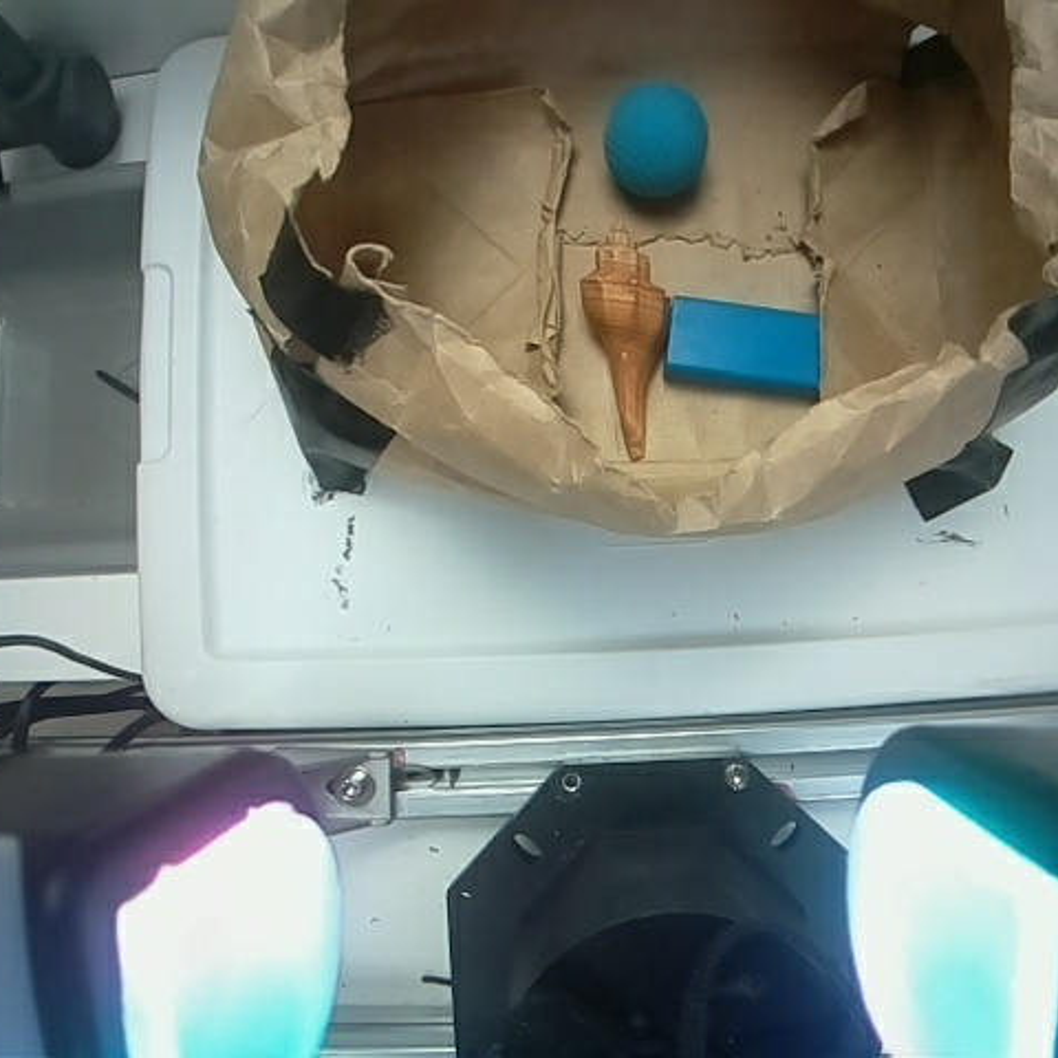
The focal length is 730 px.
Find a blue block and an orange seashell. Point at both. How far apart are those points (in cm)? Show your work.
Blue block: pixel (743, 344), depth ~ 28.0 cm
Orange seashell: pixel (622, 327), depth ~ 27.2 cm
Offset across the image ~ 4.8 cm
Depth offset = 28.0 - 27.2 = 0.8 cm
Total distance = sqrt(offset across the image**2 + depth offset**2) = sqrt(4.8**2 + 0.8**2) = 4.9 cm
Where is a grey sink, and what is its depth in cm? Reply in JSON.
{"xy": [7, 378], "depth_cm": 32.5}
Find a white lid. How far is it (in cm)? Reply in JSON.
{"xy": [644, 616], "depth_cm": 28.4}
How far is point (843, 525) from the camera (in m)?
0.286
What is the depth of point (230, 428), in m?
0.291
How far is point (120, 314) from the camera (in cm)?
32.3
